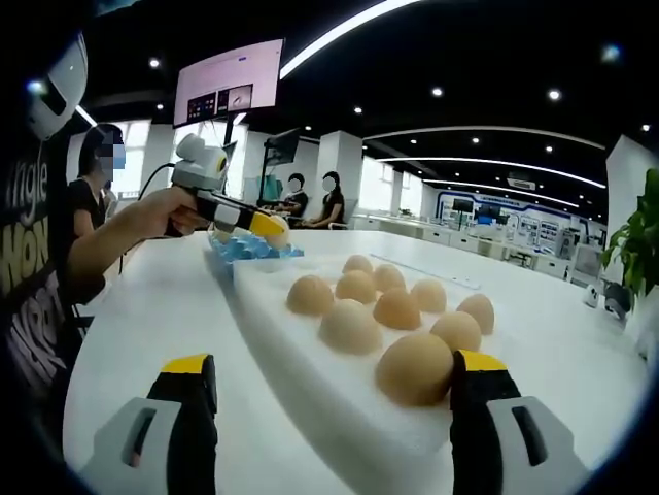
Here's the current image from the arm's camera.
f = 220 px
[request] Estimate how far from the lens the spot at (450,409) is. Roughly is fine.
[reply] About 7 centimeters from the camera.
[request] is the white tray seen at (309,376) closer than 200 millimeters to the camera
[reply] yes
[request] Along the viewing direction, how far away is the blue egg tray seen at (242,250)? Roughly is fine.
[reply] Around 31 centimeters.
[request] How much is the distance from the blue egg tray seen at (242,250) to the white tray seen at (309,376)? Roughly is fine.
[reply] approx 26 centimeters
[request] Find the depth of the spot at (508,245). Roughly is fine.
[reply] 204 centimeters or so.
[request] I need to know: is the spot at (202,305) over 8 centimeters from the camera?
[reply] yes
